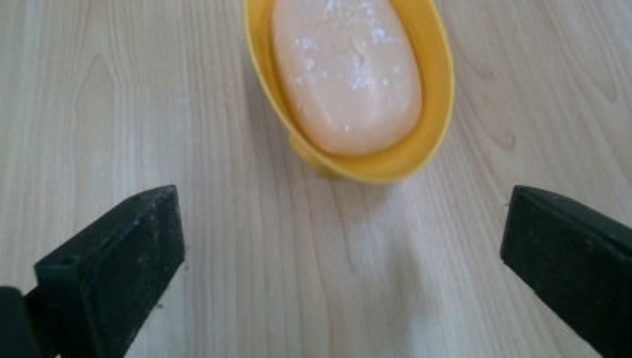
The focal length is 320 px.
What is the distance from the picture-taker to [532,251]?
82 mm

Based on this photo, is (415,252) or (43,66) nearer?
(415,252)

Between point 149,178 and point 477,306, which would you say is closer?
point 477,306

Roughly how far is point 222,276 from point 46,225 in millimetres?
99

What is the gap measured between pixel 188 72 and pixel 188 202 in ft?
0.258

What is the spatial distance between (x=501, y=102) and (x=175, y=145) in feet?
0.599

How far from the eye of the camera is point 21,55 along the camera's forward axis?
0.198 m

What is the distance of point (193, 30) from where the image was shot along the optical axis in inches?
7.81

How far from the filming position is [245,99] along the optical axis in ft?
0.605

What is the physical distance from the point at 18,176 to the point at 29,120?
0.112ft

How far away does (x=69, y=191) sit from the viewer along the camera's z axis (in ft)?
0.568

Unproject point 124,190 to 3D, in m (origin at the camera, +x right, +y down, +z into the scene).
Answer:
(-0.102, 0.006, 0.172)

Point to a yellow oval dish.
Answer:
[440, 96]

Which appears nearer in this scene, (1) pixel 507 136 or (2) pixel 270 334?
(2) pixel 270 334

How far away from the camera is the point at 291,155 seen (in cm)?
17.5

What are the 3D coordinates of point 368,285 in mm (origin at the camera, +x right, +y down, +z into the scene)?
(26, 51, 156)

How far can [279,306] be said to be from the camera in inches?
6.08

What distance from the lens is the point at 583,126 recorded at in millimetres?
173
